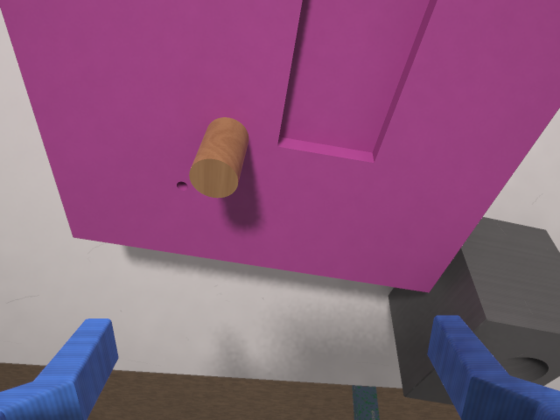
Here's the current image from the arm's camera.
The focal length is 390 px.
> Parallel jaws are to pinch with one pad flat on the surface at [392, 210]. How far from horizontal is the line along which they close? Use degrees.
90°.
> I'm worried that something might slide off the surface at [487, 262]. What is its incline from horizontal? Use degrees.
90°.
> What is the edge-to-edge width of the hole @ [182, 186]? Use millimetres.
4 mm.
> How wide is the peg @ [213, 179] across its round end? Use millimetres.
14 mm.
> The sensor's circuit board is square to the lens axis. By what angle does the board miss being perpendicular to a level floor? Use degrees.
47°.
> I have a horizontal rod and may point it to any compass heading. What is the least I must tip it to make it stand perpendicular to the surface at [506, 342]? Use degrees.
90°.
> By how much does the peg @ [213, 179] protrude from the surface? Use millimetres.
23 mm.
